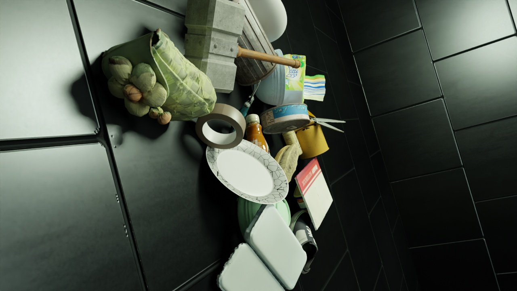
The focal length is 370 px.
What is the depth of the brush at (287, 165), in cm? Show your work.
Edge pixels: (302, 150), (287, 181)
Real size across the line of sight ≈ 9.4 cm
Size in pixels = √((302 - 287)² + (181 - 150)²) = 34 px
Depth = focal length × real size / size in pixels = 370 × 9.4 / 34 = 102.3 cm
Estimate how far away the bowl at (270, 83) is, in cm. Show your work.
Edge pixels: (281, 50), (262, 101)
Real size across the line of sight ≈ 14.5 cm
Size in pixels = √((281 - 262)² + (101 - 50)²) = 54 px
Depth = focal length × real size / size in pixels = 370 × 14.5 / 54 = 99.4 cm
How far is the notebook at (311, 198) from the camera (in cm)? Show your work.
Edge pixels: (315, 157), (316, 230)
Real size across the line of sight ≈ 20.8 cm
Size in pixels = √((316 - 315)² + (230 - 157)²) = 73 px
Depth = focal length × real size / size in pixels = 370 × 20.8 / 73 = 105.4 cm
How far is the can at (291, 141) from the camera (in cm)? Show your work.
Edge pixels: (290, 131), (299, 155)
Real size across the line of sight ≈ 7.8 cm
Size in pixels = √((299 - 290)² + (155 - 131)²) = 26 px
Depth = focal length × real size / size in pixels = 370 × 7.8 / 26 = 111.0 cm
